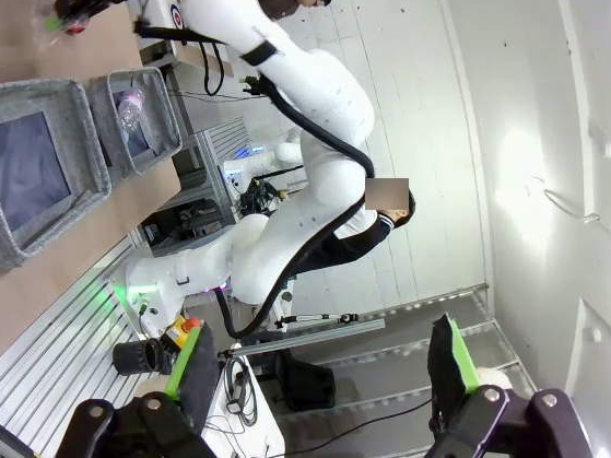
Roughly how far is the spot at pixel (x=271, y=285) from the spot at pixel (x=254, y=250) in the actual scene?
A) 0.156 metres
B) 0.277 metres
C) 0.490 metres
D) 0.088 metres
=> D) 0.088 metres
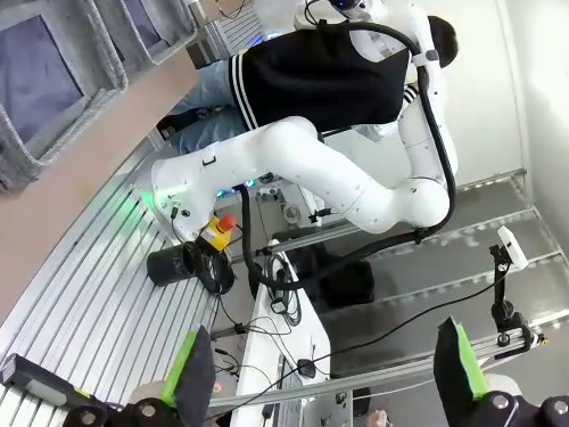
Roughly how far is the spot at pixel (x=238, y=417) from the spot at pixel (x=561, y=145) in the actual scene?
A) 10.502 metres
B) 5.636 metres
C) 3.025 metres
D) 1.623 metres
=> C) 3.025 metres
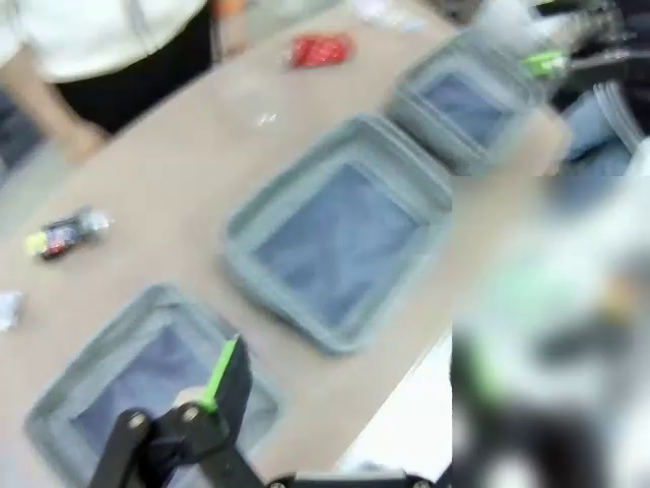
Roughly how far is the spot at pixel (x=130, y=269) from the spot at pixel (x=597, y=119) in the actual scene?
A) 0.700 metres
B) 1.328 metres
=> B) 1.328 metres
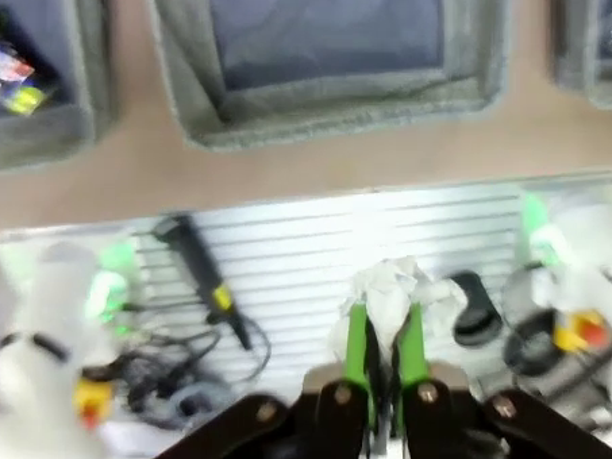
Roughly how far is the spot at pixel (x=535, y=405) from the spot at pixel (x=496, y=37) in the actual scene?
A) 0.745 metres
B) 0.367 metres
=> B) 0.367 metres
